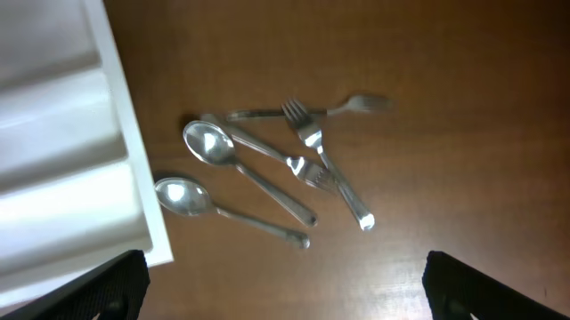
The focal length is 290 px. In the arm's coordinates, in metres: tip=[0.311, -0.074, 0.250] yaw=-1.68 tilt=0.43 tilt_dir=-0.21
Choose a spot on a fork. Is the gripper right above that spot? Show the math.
Fork: at (301, 121)
Where the gripper would land: (273, 187)
Error right in the picture ≈ 0.034 m
Error up in the picture ≈ 0.082 m
Picture right, in the arm's axes = (cos(yaw), sin(yaw)) = (cos(-1.68), sin(-1.68)) = (-0.109, -0.994)
Picture up, in the arm's axes = (-sin(yaw), cos(yaw)) = (0.994, -0.109)
Move = error right · picture right + error up · picture up = 0.034 · (-0.109, -0.994) + 0.082 · (0.994, -0.109) = (0.078, -0.043) m
Goal = tip + move = (0.311, -0.074) + (0.078, -0.043) = (0.389, -0.117) m
Distance to move = √(0.078² + (-0.043)²) = 0.089 m
Lined up (within 0.02 m)? 0.089 ≥ 0.02, so no
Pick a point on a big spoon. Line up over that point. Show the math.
Big spoon: at (183, 196)
Where the gripper would land: (273, 187)
Error right in the picture ≈ -0.108 m
Error up in the picture ≈ -0.011 m
Picture right, in the arm's axes = (cos(yaw), sin(yaw)) = (cos(-1.68), sin(-1.68)) = (-0.109, -0.994)
Picture up, in the arm's axes = (-sin(yaw), cos(yaw)) = (0.994, -0.109)
Move = error right · picture right + error up · picture up = -0.108 · (-0.109, -0.994) + (-0.011) · (0.994, -0.109) = (0.001, 0.109) m
Goal = tip + move = (0.311, -0.074) + (0.001, 0.109) = (0.312, 0.035) m
Distance to move = √(0.001² + 0.109²) = 0.109 m
Lined up before moving (within 0.02 m)? 0.109 ≥ 0.02, so no
